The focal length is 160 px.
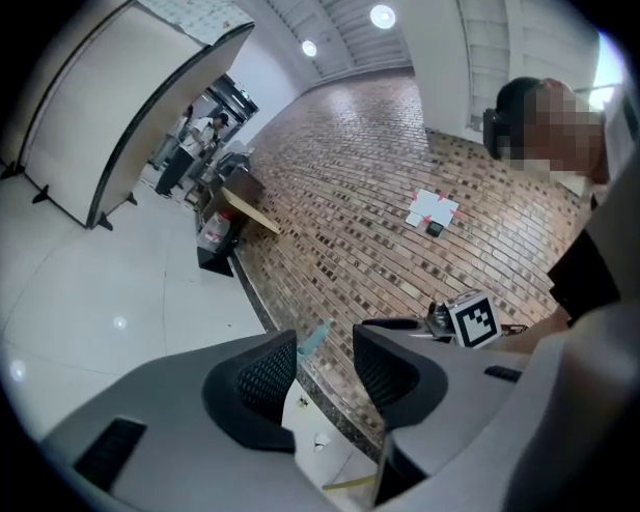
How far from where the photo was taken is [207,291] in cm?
115.2

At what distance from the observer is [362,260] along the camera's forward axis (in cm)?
106.5

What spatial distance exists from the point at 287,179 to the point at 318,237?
1.152 m

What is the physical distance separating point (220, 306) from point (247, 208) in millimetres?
948

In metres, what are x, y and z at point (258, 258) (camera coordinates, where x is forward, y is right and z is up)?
(1.655, -0.669, -0.030)

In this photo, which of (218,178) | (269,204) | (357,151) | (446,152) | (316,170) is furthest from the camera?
(218,178)

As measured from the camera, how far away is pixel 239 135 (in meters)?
3.978

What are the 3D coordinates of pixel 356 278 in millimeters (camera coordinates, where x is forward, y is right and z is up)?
(1044, 247, -153)

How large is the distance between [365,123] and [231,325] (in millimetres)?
2635

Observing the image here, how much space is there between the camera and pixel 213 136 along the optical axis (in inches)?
74.62

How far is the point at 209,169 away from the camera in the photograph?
2.972 m

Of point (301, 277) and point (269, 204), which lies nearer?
point (301, 277)

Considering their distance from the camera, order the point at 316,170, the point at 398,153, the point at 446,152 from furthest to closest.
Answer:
1. the point at 316,170
2. the point at 398,153
3. the point at 446,152

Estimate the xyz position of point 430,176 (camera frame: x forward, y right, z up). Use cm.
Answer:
(98.1, 86.4, 62.2)

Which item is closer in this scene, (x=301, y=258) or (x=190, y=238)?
(x=301, y=258)

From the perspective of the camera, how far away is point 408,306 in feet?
2.692

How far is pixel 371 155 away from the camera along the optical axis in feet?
4.451

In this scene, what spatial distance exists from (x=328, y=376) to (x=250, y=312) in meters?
0.875

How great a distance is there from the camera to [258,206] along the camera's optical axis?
2.085 meters

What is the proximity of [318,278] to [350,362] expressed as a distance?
0.627 meters

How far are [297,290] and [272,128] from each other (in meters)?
4.822

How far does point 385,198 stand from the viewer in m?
1.131
